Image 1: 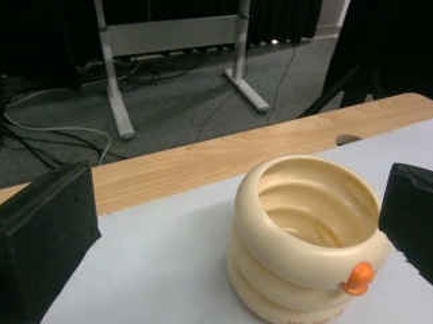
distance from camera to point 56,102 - 1.6 m
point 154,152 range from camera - 1.3 m
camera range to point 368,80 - 1.3 m
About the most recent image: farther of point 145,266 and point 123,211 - point 123,211
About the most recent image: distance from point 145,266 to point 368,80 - 1.4 m
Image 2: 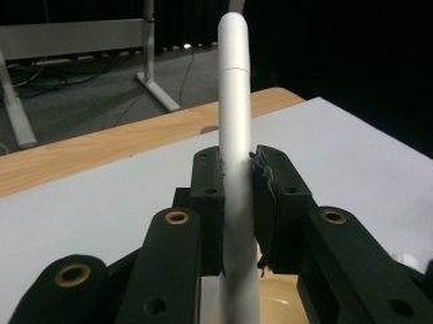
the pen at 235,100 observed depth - 0.1 m
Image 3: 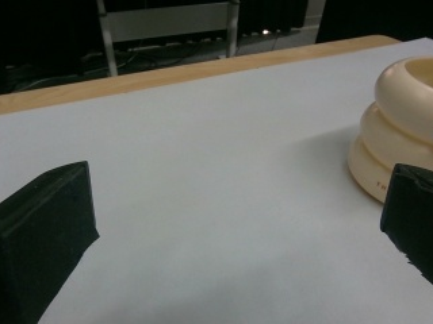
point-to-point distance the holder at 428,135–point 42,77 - 2.0 m
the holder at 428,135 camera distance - 0.2 m
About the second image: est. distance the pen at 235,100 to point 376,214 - 0.3 m
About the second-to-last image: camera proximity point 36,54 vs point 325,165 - point 325,165
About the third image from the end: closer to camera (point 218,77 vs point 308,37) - point 218,77
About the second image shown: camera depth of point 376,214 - 0.4 m
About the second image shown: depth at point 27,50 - 1.4 m
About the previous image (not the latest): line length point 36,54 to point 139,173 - 1.4 m
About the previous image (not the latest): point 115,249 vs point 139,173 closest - point 115,249
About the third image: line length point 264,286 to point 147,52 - 2.1 m
